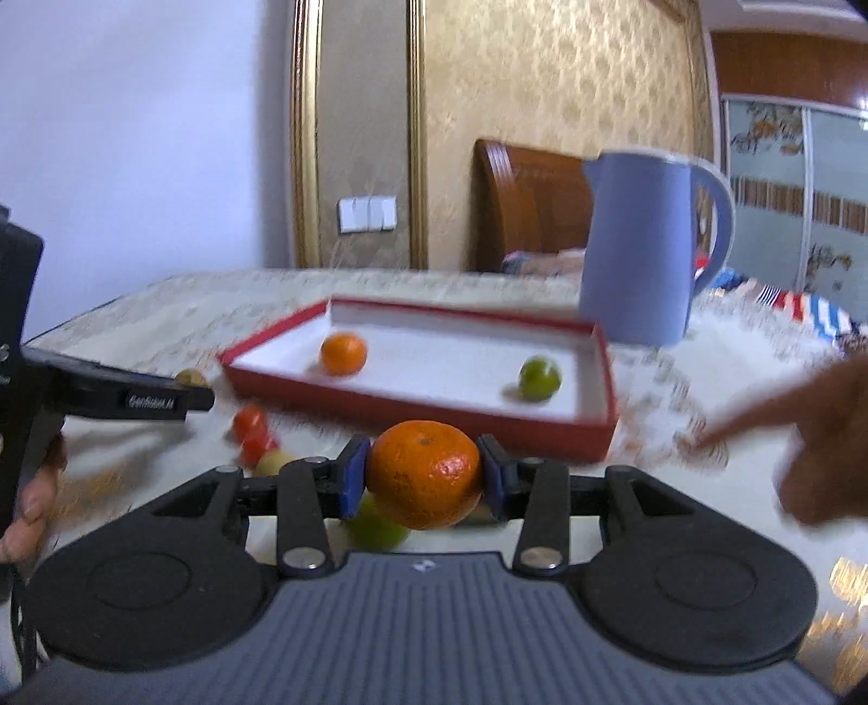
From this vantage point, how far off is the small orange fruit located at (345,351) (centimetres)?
About 35.0 cm

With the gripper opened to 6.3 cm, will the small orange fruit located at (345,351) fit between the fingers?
Yes

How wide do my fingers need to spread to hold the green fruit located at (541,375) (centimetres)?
About 3.3 cm

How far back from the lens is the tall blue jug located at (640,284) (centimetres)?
About 40.9 cm

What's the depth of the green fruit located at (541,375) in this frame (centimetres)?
About 30.3 cm

